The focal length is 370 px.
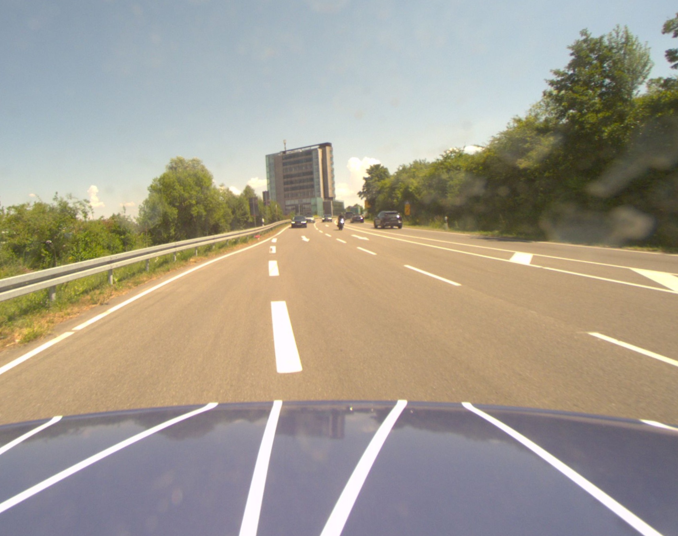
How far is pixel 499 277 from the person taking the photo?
9797 millimetres

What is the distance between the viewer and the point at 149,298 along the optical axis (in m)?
7.29

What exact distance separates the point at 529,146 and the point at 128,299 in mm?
26912

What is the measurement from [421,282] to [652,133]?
16479mm

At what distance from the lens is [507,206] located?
92.7 ft

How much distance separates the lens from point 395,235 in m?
25.1

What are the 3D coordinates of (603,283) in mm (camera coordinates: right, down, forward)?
(5595, 244, 9182)

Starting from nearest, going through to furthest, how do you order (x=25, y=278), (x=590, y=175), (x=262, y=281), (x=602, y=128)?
(x=262, y=281)
(x=25, y=278)
(x=602, y=128)
(x=590, y=175)

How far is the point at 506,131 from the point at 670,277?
19.6 m

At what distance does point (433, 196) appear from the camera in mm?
41347

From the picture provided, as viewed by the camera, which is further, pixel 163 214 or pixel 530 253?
pixel 163 214

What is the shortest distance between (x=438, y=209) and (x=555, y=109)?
17.8 metres

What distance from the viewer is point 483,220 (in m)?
30.6

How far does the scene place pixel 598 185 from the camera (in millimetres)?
19803

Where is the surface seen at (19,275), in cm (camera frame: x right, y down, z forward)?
(-1578, 46, 1599)

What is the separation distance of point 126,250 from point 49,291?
85.7ft

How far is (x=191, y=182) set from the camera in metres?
39.3

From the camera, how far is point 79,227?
756 inches

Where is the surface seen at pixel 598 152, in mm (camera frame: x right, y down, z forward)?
(12111, -5636, 19259)

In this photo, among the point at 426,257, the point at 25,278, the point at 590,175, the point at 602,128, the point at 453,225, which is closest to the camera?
the point at 426,257

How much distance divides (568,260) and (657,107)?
10153 millimetres

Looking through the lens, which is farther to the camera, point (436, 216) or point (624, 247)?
point (436, 216)
